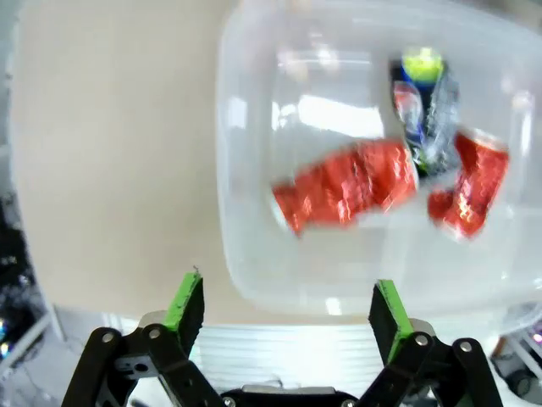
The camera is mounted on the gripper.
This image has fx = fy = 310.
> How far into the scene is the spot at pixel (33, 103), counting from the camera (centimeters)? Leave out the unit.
36.6
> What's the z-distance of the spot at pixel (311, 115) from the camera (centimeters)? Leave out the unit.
37.5
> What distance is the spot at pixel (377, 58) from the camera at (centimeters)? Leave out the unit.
35.1
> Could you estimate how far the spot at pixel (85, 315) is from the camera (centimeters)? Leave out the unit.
151.1
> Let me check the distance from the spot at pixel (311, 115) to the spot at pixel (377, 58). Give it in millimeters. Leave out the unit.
120
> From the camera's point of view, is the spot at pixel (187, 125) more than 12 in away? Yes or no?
Yes
